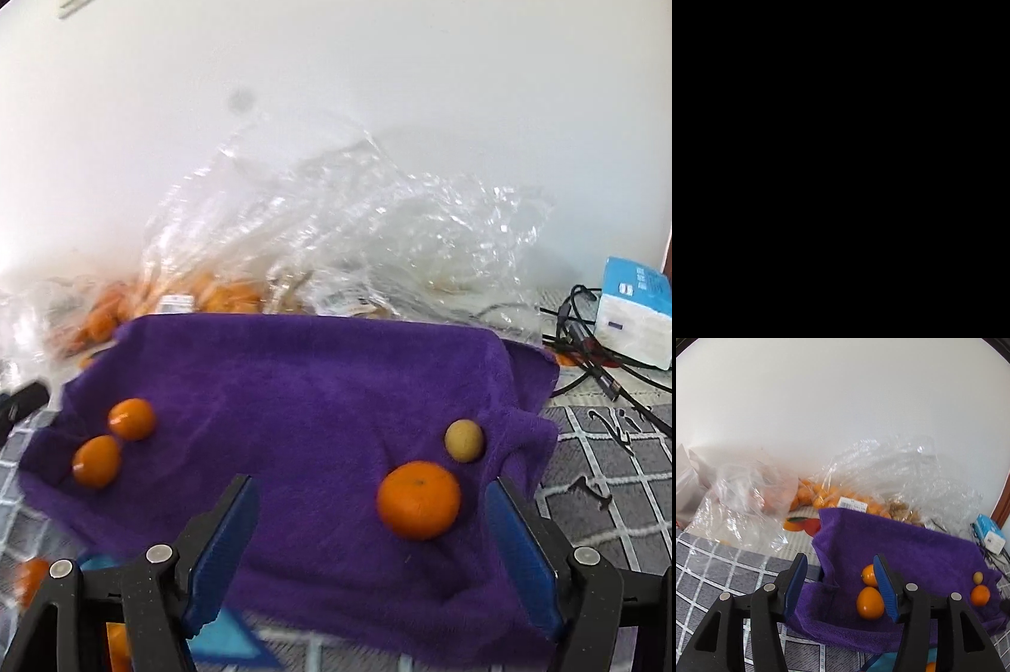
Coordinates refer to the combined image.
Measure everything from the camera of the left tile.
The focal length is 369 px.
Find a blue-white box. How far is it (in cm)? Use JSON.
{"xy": [638, 321], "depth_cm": 27.0}
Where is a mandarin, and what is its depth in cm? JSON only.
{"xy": [418, 500], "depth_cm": 16.8}
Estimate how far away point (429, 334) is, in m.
0.270
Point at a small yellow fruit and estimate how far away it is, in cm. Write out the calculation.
Position in the image: (464, 439)
Opposite edges: (459, 419), (470, 462)
Size in pixels = √((470 − 459)² + (462 − 419)²) = 44 px
True size ≈ 2.6 cm
Distance from the camera = focal length × true size ÷ size in pixels = 369 × 2.6 ÷ 44 = 21.8 cm
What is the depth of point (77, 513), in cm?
15.1
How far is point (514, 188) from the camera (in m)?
0.257
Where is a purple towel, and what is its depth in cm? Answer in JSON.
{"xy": [317, 396], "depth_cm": 26.3}
